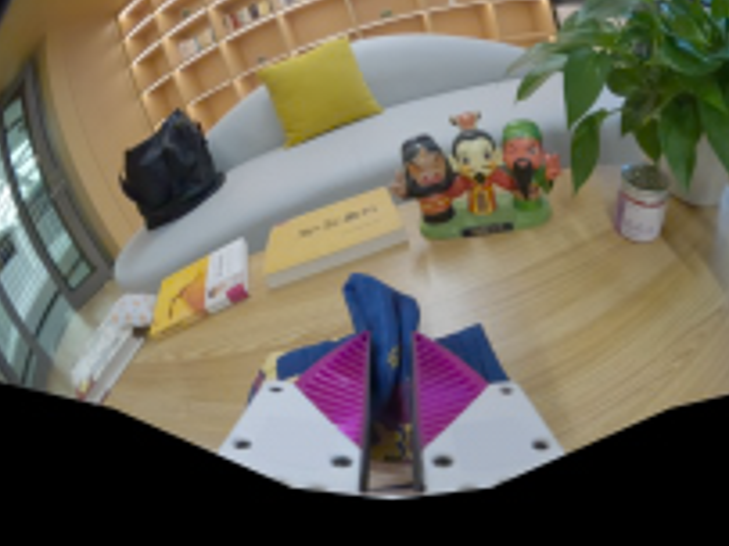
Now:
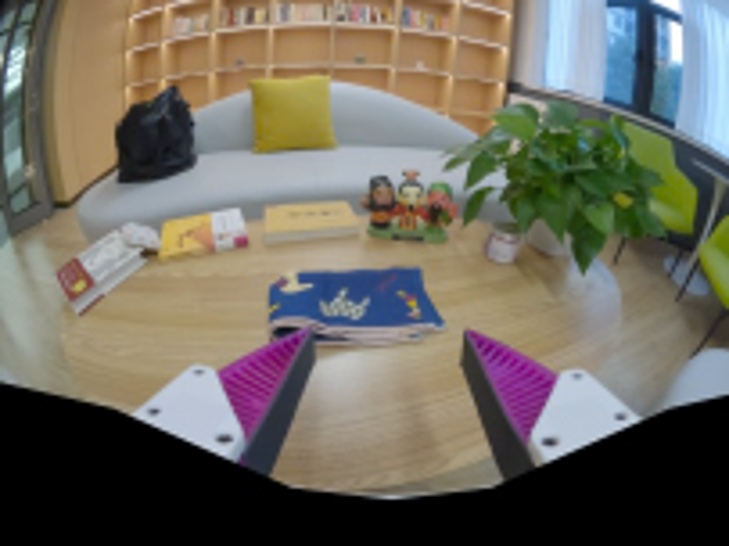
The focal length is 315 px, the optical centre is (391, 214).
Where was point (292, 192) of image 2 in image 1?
[329, 184]
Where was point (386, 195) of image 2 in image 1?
[432, 167]
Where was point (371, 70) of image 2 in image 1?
[402, 20]
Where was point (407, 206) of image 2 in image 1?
[473, 176]
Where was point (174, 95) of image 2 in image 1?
[176, 120]
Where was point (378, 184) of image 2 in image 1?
[416, 152]
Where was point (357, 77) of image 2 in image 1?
[390, 32]
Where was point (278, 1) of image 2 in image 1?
out of view
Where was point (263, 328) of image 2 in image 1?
hidden
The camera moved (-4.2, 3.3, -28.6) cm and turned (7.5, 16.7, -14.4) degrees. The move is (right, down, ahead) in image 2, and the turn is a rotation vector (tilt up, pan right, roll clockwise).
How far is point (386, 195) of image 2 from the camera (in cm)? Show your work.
Same point in image 1: (432, 167)
Lens distortion: small
Corrected for the turn = (432, 167) rotated by (-7.5, -16.7, 14.4) degrees = (346, 208)
Disparity in x = 346 − 386 = -40 px
Pixels from centre = 346 − 391 = -45 px
Depth = (focal length × move right − pixels from centre × move ahead) / disparity = (315 × (-4.2) − (-45) × (-28.6)) / (-40) = (-1323 − 1287) / (-40) = -2610 / (-40) = 65.2 cm
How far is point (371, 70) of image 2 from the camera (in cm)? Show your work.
Same point in image 1: (402, 20)
Lens distortion: too large to triangulate
Estimated depth ≈ 278.4 cm
